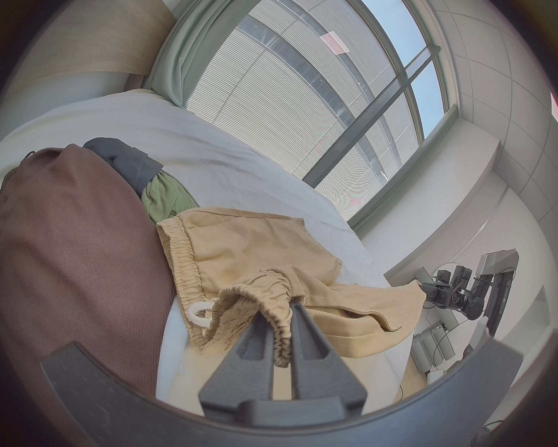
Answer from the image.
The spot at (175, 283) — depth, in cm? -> 14.7cm
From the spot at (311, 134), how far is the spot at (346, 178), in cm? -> 68.8cm
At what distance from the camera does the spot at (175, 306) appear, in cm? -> 13.6cm
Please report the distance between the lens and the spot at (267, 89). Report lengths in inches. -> 34.0in
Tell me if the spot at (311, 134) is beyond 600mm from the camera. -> yes
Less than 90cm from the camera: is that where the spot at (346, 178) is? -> no
